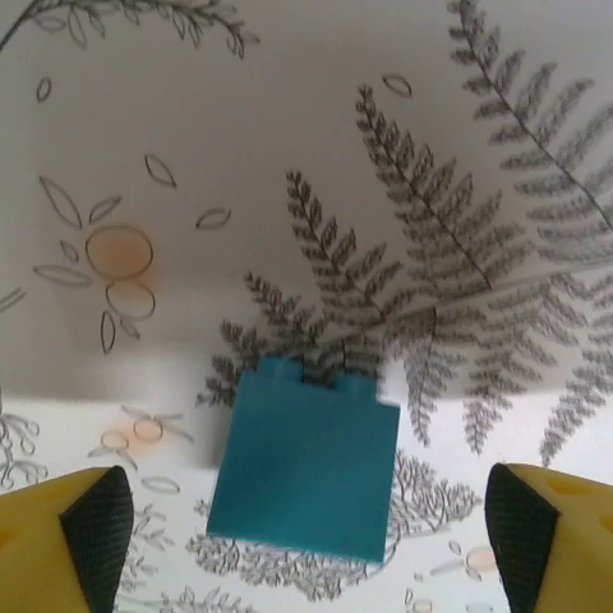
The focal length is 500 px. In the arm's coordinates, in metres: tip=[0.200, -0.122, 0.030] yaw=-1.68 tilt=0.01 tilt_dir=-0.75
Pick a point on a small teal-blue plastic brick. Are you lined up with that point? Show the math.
Small teal-blue plastic brick: at (305, 461)
Where the gripper would land: (307, 489)
Offset right in the picture ≈ -0.001 m
Offset up in the picture ≈ 0.006 m
Picture right, in the arm's axes = (cos(yaw), sin(yaw)) = (cos(-1.68), sin(-1.68)) = (-0.109, -0.994)
Picture up, in the arm's axes = (-sin(yaw), cos(yaw)) = (0.994, -0.109)
Move = offset right * picture right + offset up * picture up = -0.001 * (-0.109, -0.994) + 0.006 * (0.994, -0.109) = (0.006, 0.000) m
Target = tip + move = (0.200, -0.122) + (0.006, 0.000) = (0.206, -0.122) m
Length of the move = sqrt(0.006^2 + 0.000^2) = 0.006 m
Lined up (within 0.02 m)? 0.006 < 0.02, so yes
